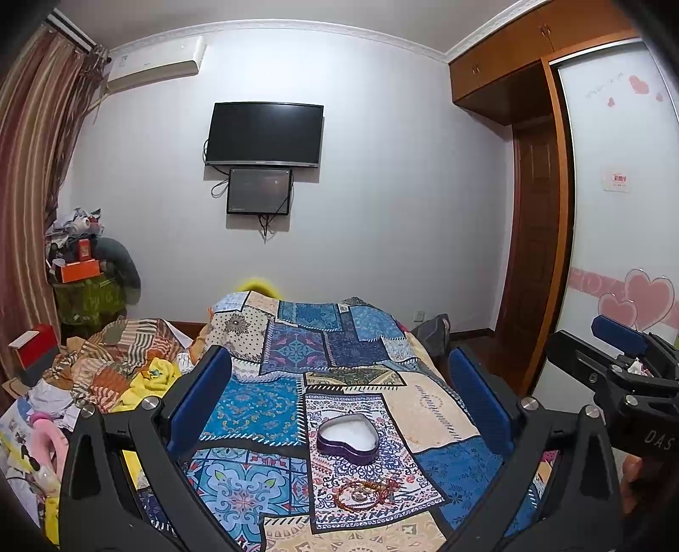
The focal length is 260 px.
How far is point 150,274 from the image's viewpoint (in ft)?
4.834

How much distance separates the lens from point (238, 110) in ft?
4.367

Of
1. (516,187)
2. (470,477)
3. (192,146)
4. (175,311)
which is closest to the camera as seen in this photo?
(470,477)

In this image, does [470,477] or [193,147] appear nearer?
[470,477]

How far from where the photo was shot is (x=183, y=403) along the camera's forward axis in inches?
2.70

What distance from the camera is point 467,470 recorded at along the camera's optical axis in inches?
10.76

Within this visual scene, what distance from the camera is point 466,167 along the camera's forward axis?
1815 millimetres

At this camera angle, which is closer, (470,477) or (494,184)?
(470,477)

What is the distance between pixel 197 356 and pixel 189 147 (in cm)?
140.6

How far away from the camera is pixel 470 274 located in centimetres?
201.2

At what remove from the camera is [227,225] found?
5.075 feet

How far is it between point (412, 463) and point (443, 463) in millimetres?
51

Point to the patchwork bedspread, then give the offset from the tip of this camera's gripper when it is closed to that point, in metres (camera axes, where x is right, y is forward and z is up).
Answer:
(255,408), offset (-0.165, 0.309, -0.227)

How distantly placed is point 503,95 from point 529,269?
1.376 m

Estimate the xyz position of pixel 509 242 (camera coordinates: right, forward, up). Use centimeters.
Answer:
(150.6, 196.7, 27.6)

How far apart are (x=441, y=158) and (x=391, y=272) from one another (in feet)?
3.186

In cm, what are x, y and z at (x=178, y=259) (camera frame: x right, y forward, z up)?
(-109.0, 150.7, 9.7)

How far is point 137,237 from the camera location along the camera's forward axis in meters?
1.403
